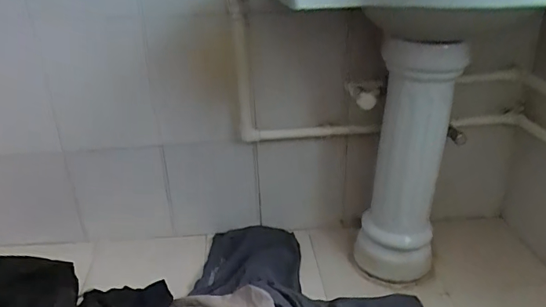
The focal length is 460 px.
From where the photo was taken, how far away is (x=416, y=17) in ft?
3.29

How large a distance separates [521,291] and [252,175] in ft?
2.50

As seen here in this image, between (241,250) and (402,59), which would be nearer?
(402,59)

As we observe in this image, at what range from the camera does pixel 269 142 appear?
1.24m

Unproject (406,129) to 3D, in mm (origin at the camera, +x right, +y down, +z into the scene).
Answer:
(291, -52, 1002)

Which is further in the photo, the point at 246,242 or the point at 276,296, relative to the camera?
the point at 246,242

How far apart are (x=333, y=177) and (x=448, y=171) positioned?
12.95 inches

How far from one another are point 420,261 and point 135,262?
749mm

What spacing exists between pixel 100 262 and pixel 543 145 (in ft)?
3.92

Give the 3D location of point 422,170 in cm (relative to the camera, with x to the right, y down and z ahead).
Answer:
(34.0, 3.8, 104.8)

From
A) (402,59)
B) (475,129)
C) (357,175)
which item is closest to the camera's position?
(402,59)

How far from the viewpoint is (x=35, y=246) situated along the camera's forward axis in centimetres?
132.0

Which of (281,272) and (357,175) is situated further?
(357,175)

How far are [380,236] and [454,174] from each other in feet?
0.88

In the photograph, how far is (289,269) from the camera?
1138 mm

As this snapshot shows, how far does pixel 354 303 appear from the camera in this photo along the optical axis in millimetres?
1059

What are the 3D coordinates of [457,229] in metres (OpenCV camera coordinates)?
(0.491, 0.203, 1.226)

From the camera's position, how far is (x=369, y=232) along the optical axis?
45.29 inches

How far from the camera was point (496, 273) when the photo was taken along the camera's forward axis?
1.12 metres

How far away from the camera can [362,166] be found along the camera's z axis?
1.28 m

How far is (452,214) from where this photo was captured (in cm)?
123.5

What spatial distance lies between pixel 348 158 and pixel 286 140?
0.18 metres

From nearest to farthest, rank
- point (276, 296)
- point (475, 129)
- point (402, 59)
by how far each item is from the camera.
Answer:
point (402, 59), point (276, 296), point (475, 129)
